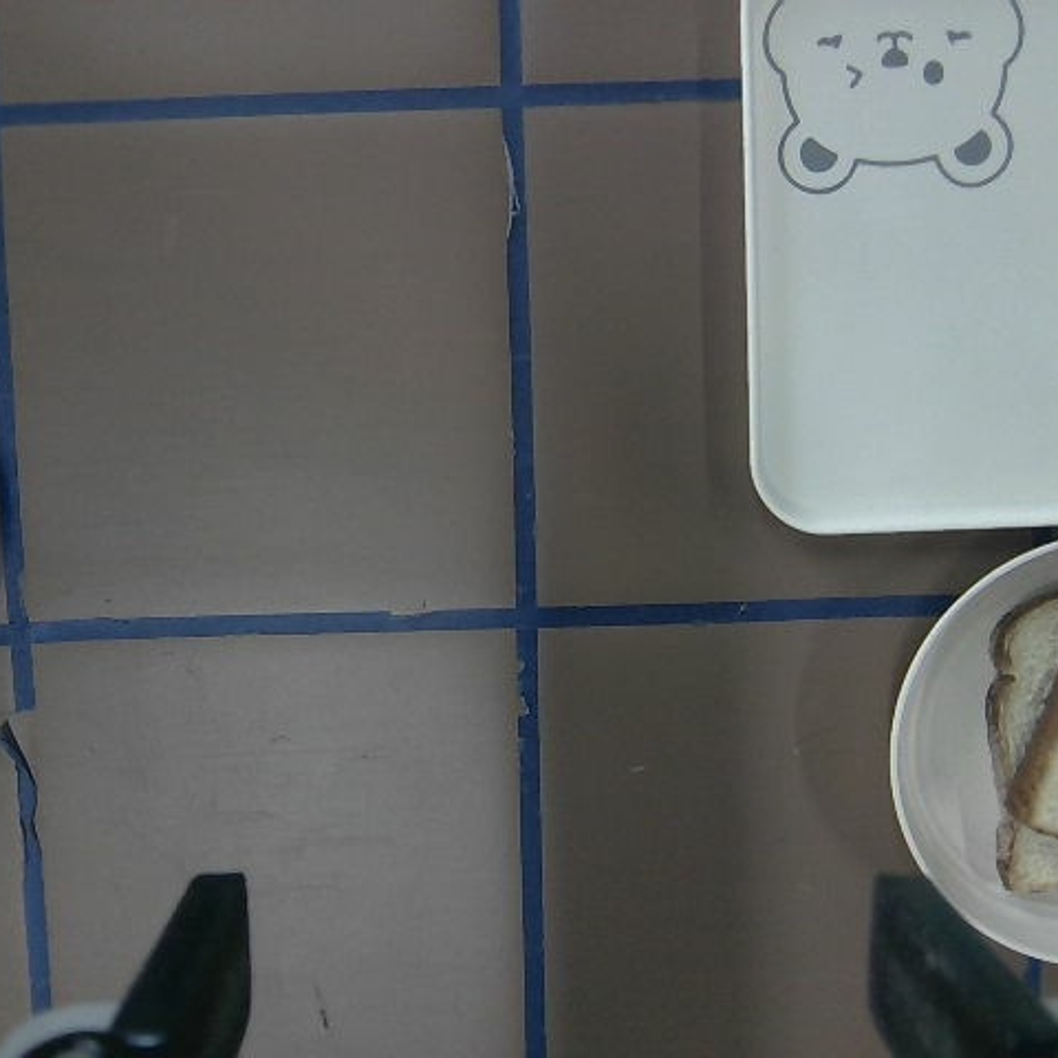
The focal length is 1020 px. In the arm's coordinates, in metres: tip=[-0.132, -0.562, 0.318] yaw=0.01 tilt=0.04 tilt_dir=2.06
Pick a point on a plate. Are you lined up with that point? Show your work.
Plate: pixel (940, 759)
Going straight down, the gripper lands at: (513, 607)
Offset right in the picture ≈ 0.199 m
Offset up in the picture ≈ -0.073 m
Picture right, in the arm's axes = (cos(yaw), sin(yaw)) = (cos(0.01), sin(0.01)) = (1.000, 0.010)
Picture up, in the arm's axes = (-sin(yaw), cos(yaw)) = (-0.010, 1.000)
Move = offset right × picture right + offset up × picture up = 0.199 × (1.000, 0.010) + (-0.073) × (-0.010, 1.000) = (0.200, -0.071) m
New position = tip + move = (-0.132, -0.562) + (0.200, -0.071) = (0.068, -0.633) m
Distance to move = √(0.200² + (-0.071)²) = 0.212 m
Lined up (within 0.02 m)? 0.212 ≥ 0.02, so no
